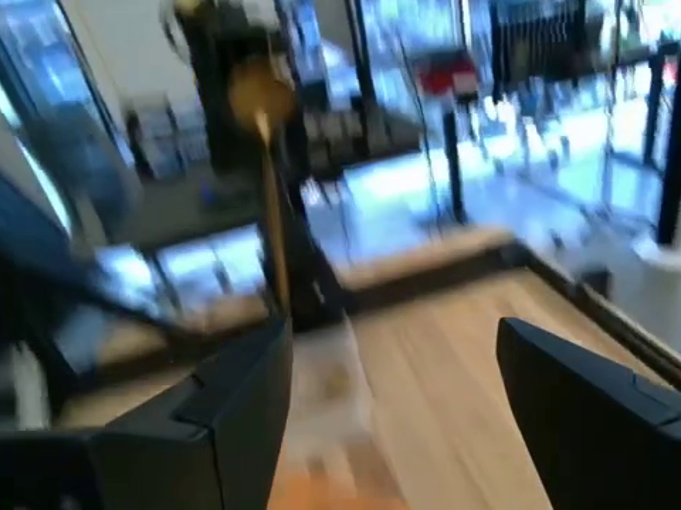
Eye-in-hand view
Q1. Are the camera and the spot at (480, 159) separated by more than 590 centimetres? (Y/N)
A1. N

